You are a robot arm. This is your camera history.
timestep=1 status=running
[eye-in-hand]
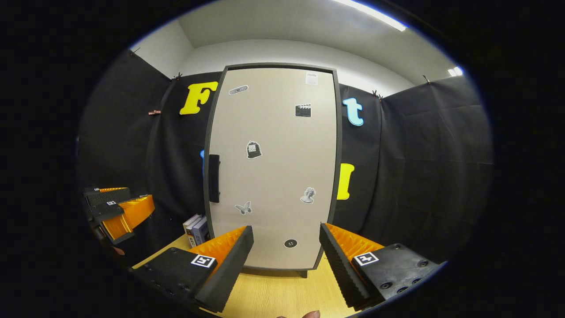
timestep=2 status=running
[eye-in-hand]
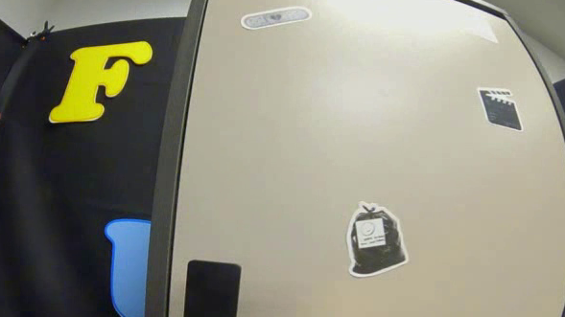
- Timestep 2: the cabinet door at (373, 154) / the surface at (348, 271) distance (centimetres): 9.4
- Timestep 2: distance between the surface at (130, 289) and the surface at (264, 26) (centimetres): 62.5
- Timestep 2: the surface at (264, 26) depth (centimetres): 25.4
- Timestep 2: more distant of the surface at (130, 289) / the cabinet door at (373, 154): surface at (130, 289)
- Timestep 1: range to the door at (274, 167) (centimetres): 37.7
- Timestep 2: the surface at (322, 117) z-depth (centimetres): 22.5
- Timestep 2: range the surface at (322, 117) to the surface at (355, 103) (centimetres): 3.0
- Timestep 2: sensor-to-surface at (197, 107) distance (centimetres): 22.8
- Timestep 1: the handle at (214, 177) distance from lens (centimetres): 36.8
